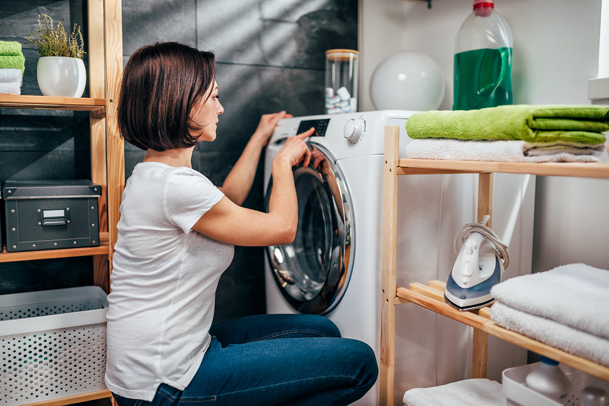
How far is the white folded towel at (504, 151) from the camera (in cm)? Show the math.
Opposite edges: (405, 149), (602, 153)
Actual span across the line of sight ≈ 39.0 cm
Apparent span = √((602 - 405)² + (153 - 149)²) = 197 px
Focal length ≈ 470 px
Distance from the camera = focal length · actual span / apparent span = 470 · 39.0 / 197 = 93.0 cm
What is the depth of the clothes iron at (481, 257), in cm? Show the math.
Opposite edges: (488, 215), (470, 309)
Actual span across the line of sight ≈ 22.7 cm
Apparent span = √((488 - 470)² + (309 - 215)²) = 96 px
Distance from the camera = focal length · actual span / apparent span = 470 · 22.7 / 96 = 111.1 cm
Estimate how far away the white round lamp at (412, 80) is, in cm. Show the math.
Opposite edges: (370, 80), (444, 80)
Actual span across the line of sight ≈ 27.3 cm
Apparent span = 444 - 370 = 74 px
Distance from the camera = focal length · actual span / apparent span = 470 · 27.3 / 74 = 173.4 cm
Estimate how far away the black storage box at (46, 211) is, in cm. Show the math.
Opposite edges: (5, 216), (98, 216)
Actual span across the line of sight ≈ 28.3 cm
Apparent span = 98 - 5 = 93 px
Distance from the camera = focal length · actual span / apparent span = 470 · 28.3 / 93 = 143.0 cm
